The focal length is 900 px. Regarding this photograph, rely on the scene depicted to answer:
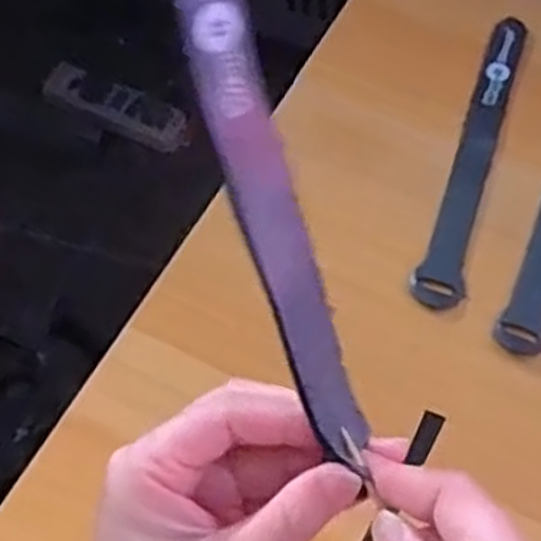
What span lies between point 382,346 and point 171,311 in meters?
0.108

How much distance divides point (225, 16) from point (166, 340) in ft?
0.779

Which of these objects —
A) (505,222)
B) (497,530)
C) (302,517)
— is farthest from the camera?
(505,222)

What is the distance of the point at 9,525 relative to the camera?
0.413 meters

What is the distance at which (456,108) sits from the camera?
0.519 m

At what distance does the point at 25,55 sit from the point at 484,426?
94.7 centimetres

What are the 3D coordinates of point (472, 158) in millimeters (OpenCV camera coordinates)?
(113, -62, 500)

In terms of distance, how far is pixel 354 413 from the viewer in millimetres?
299

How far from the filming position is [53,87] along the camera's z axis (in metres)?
1.214

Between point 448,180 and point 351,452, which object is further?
point 448,180

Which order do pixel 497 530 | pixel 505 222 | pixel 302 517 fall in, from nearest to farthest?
pixel 497 530 → pixel 302 517 → pixel 505 222

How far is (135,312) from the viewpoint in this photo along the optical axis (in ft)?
1.498

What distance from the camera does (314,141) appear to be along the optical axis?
50.7 cm

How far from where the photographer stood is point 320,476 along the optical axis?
288mm

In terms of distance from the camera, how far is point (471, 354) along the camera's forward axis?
1.431 feet

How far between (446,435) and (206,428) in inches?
6.45

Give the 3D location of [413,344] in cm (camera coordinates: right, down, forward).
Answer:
(7.1, 3.7, 43.9)

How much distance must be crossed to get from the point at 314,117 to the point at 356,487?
0.277m

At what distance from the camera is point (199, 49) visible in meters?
0.247

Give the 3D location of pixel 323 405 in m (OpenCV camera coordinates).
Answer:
(0.017, 0.044, 0.290)

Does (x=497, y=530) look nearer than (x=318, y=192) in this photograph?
Yes

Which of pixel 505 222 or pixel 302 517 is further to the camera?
pixel 505 222

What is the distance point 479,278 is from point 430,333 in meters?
0.042
